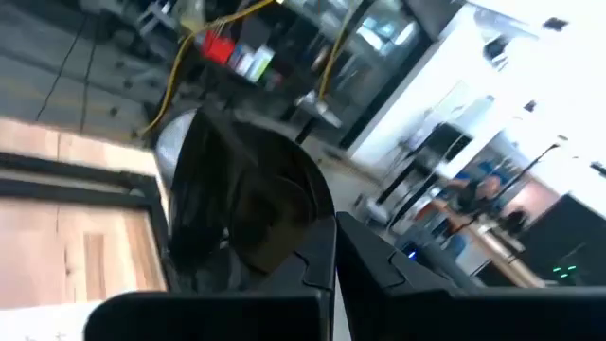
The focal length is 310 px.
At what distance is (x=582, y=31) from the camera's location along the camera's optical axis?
7.087 feet

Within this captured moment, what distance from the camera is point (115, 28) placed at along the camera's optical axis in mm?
2770

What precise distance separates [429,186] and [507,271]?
122.1 centimetres

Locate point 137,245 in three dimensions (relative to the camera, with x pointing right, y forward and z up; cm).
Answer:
(-25.7, 45.8, -11.3)

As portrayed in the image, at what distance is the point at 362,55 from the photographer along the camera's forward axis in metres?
4.166

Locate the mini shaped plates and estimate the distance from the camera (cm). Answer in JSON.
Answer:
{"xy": [248, 205], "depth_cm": 12.3}

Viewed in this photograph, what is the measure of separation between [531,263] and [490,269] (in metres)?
0.407

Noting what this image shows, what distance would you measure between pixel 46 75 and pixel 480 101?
4682 mm

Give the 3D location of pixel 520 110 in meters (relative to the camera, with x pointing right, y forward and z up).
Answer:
(2.746, 3.941, 0.784)

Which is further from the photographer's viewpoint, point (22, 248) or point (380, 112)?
point (380, 112)

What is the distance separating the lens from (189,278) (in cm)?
13.5

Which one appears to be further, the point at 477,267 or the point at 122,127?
the point at 477,267

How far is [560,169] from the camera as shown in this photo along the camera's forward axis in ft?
10.162

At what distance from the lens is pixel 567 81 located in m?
3.560

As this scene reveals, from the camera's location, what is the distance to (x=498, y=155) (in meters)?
3.605

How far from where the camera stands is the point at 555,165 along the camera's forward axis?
3.095 meters

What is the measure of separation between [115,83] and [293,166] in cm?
305.9

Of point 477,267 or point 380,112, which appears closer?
point 477,267
